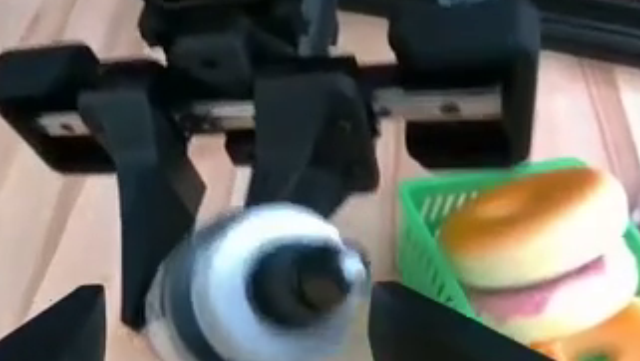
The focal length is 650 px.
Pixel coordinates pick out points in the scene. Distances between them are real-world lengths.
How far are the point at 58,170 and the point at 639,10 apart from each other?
49.8cm

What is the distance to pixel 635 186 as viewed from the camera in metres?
0.470

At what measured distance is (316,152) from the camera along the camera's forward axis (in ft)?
0.690

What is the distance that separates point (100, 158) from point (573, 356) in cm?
23.4

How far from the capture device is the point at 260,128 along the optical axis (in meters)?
0.201

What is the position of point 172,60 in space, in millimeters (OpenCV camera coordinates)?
(-51, -41, 221)

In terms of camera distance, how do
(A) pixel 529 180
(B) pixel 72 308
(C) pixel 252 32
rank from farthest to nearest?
(A) pixel 529 180 > (C) pixel 252 32 > (B) pixel 72 308

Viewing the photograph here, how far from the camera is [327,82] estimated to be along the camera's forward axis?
19.4cm

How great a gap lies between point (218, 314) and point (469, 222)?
23.8 cm

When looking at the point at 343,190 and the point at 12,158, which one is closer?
the point at 343,190

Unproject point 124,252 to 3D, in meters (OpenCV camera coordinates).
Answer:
(-0.061, 0.022, 0.197)

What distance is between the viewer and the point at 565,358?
0.324 m

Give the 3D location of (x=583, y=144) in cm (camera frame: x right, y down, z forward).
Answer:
(17.6, -2.4, 48.7)

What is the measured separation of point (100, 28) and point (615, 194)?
34.8 cm

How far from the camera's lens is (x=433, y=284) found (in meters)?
0.339

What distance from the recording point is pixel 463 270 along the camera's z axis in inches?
12.65

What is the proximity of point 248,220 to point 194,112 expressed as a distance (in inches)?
4.83

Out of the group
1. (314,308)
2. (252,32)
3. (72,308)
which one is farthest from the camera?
(252,32)

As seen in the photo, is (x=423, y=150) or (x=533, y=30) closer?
(x=533, y=30)

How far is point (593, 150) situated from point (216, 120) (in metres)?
0.334

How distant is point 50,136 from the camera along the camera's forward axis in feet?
0.824

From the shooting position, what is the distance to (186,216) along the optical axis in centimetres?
22.4
